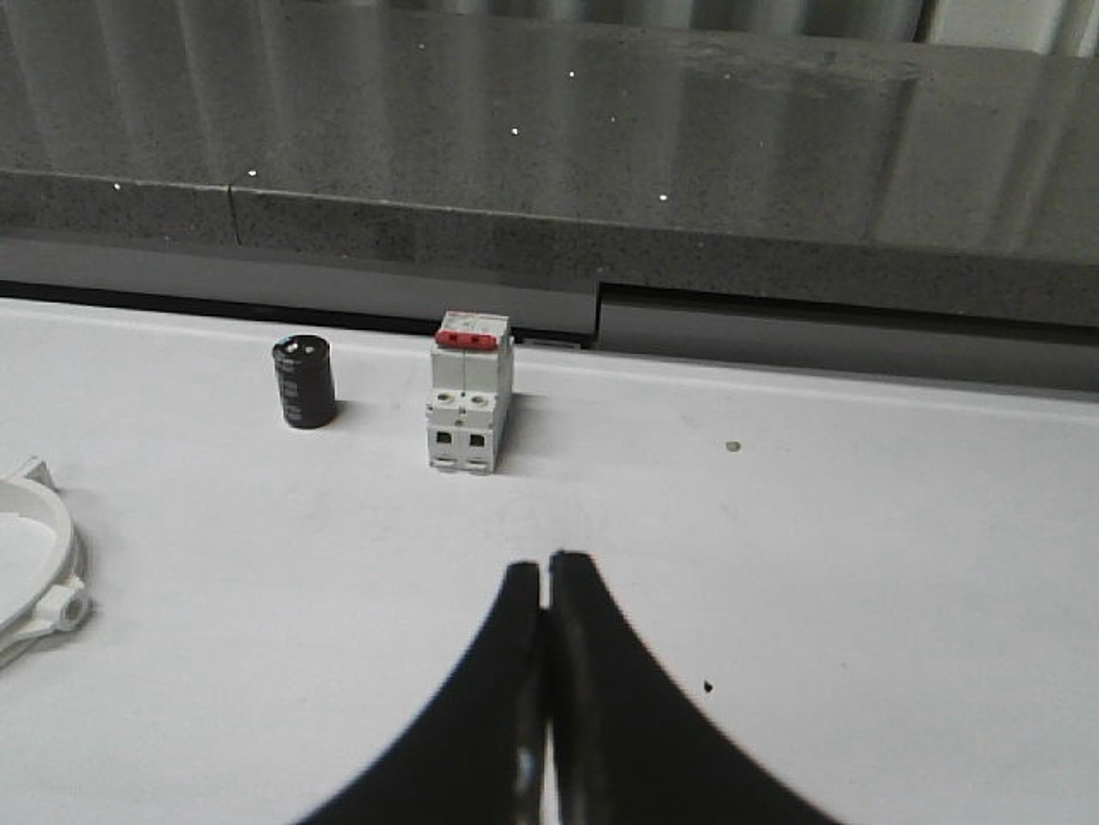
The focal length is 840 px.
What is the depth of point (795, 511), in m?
0.442
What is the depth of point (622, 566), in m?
0.404
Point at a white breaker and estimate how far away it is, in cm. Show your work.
Location: (471, 353)
Edge pixels: (465, 468), (475, 312)
Size in the image = sqrt((475 - 465)^2 + (468 - 312)^2) = 156 px
Physical size ≈ 8.5 cm
Depth = focal length * physical size / size in the image = 840 * 8.5 / 156 = 45.8 cm
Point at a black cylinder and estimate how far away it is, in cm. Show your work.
Location: (303, 370)
Edge pixels: (299, 335), (310, 427)
Size in the image = sqrt((310 - 299)^2 + (427 - 335)^2) = 93 px
Physical size ≈ 5.3 cm
Depth = focal length * physical size / size in the image = 840 * 5.3 / 93 = 47.9 cm
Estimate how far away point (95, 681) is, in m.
0.340
